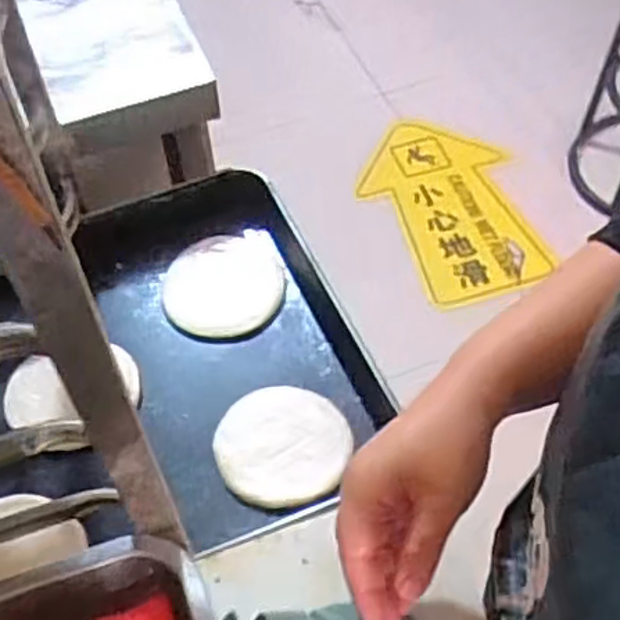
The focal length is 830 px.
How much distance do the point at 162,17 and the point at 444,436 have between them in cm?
75.8

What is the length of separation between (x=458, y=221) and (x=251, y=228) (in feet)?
3.78

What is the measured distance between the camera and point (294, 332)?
0.81 m

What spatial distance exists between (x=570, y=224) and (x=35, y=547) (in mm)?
1598

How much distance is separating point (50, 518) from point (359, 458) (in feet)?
0.97

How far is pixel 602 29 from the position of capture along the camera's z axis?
2578 mm

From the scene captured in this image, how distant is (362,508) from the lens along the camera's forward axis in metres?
0.43

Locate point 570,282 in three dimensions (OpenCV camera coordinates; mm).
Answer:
(136, -12, 449)

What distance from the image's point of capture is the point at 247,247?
878mm

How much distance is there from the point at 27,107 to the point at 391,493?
0.50 metres

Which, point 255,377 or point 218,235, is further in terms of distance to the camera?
point 218,235

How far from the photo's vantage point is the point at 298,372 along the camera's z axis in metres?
0.78

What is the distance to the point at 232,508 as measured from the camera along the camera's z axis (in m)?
0.69

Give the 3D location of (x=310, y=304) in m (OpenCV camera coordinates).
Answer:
(-0.002, -0.002, 0.836)

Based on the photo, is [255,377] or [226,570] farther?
[255,377]

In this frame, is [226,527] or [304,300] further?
[304,300]

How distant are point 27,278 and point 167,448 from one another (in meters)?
0.43

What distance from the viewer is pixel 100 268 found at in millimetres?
858

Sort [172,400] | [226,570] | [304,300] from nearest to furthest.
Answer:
[226,570] < [172,400] < [304,300]

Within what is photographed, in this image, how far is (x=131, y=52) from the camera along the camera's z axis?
1.03m

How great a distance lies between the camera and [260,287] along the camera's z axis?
0.84 meters

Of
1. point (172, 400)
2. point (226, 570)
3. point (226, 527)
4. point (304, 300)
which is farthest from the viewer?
point (304, 300)

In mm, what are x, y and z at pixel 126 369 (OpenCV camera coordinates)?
(-169, 57, 752)
